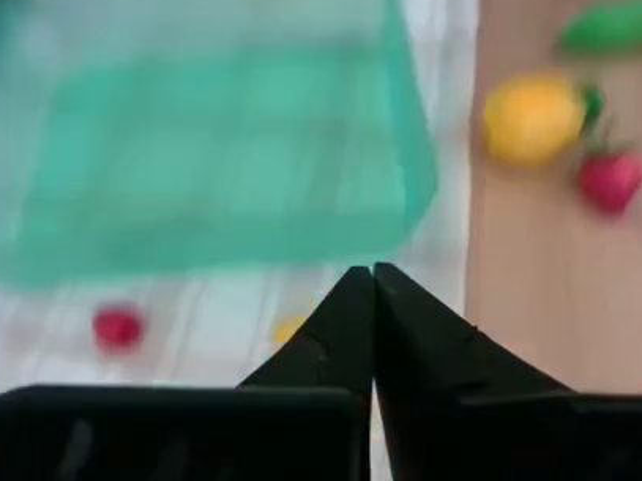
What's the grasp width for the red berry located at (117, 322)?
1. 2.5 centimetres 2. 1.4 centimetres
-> 1. 2.5 centimetres
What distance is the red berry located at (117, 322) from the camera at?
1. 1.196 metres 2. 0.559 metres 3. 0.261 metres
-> 3. 0.261 metres
